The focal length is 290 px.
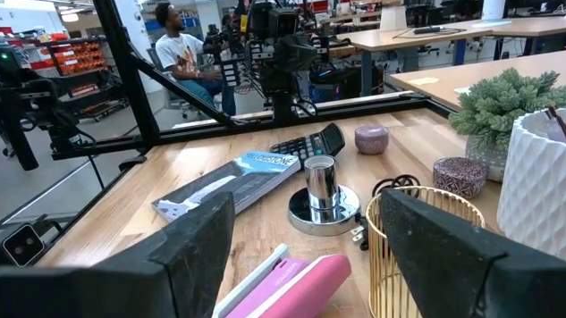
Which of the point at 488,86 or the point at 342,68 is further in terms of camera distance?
the point at 342,68

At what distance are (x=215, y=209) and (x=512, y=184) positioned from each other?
319mm

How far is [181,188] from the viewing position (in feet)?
1.652

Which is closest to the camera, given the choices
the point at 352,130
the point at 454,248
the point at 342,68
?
the point at 454,248

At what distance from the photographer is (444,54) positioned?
11.034ft

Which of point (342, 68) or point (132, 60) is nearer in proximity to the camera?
point (132, 60)

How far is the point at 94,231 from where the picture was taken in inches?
17.11

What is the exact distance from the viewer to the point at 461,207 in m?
0.223

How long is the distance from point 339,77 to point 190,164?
2483 millimetres

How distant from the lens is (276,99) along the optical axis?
0.734m

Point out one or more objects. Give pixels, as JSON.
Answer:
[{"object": "person", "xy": [180, 52]}]

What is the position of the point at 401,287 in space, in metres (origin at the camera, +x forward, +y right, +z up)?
(0.213, 0.088, -0.095)

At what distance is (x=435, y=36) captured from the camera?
2090mm

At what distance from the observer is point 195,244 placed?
6.9cm

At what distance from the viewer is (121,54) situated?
2.254 feet

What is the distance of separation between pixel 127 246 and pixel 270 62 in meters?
0.403

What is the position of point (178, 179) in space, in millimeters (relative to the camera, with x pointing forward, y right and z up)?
(560, -203, -41)

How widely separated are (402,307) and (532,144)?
7.23 inches
